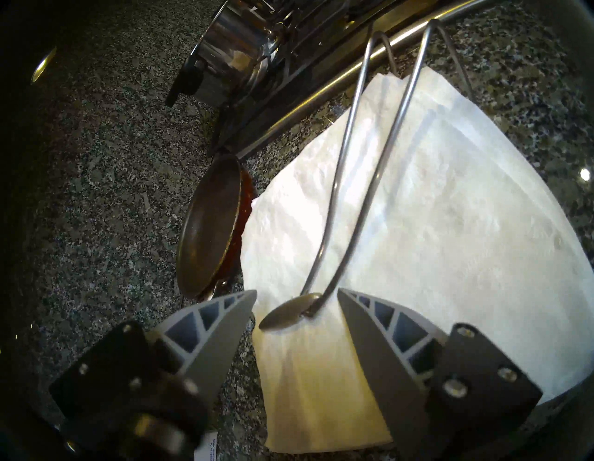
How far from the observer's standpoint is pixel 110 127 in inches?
14.25

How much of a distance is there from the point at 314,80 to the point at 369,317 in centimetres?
26.7

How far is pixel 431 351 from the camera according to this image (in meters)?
0.065

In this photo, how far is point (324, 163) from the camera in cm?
14.1

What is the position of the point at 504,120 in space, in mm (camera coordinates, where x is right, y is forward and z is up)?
(125, 109, 67)

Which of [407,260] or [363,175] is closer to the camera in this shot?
[407,260]

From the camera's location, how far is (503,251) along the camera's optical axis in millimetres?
68

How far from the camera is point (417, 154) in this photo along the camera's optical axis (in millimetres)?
99

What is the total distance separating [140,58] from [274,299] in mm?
613

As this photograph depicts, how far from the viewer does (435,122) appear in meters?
0.095

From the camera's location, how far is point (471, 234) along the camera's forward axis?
77 mm

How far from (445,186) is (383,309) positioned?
5.6 cm

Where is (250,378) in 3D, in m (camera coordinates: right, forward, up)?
(-0.046, 0.214, -0.148)

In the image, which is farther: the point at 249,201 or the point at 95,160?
the point at 95,160

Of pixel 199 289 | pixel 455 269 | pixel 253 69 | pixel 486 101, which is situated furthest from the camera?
pixel 253 69

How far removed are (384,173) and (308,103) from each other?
7.72 inches

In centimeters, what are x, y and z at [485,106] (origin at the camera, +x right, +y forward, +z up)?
(12.1, 11.9, 8.0)

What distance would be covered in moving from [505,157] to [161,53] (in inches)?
26.95

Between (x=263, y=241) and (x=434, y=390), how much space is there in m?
0.139

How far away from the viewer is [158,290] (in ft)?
1.256

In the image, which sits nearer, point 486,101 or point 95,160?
point 486,101

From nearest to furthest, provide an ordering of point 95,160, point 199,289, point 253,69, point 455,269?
point 455,269 < point 199,289 < point 253,69 < point 95,160

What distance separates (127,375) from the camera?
5.0cm
